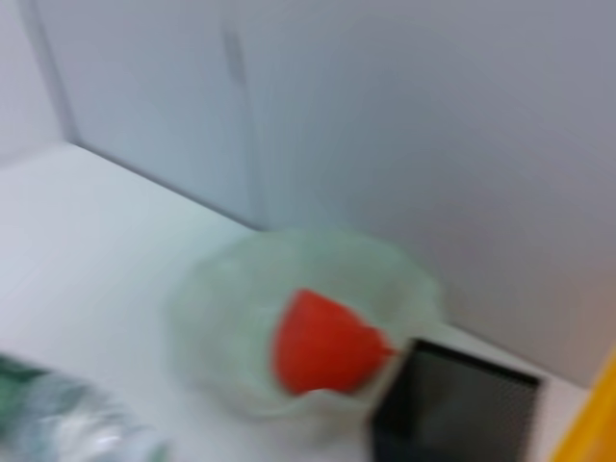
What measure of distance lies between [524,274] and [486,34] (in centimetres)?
17.0

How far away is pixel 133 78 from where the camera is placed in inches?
25.97

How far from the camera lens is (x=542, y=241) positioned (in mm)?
396

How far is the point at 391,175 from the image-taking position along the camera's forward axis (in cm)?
46.4

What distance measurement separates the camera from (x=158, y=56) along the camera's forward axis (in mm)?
606

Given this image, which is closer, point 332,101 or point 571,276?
point 571,276

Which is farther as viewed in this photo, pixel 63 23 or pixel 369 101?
pixel 63 23

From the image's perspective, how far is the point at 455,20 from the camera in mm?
364

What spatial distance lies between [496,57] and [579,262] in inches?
5.65

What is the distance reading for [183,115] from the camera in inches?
24.71

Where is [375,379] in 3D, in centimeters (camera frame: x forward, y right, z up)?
(44.4, 4.7, -11.2)

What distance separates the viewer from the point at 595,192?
1.165ft

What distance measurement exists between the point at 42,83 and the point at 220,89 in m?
0.39

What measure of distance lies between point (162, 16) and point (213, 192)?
0.19 meters

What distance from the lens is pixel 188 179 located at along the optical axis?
68.6 cm

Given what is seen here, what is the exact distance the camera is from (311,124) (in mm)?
501

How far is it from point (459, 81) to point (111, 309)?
363 millimetres

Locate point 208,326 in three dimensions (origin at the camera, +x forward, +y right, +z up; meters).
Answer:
(0.480, -0.087, -0.078)

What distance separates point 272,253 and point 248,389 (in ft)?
0.42

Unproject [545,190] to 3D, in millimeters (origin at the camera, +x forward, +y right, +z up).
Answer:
(377, 148, 27)

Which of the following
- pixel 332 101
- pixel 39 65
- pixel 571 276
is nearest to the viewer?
pixel 571 276

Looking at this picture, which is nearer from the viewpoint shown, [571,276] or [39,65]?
[571,276]

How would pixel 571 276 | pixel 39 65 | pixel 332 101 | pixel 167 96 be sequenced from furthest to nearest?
pixel 39 65, pixel 167 96, pixel 332 101, pixel 571 276
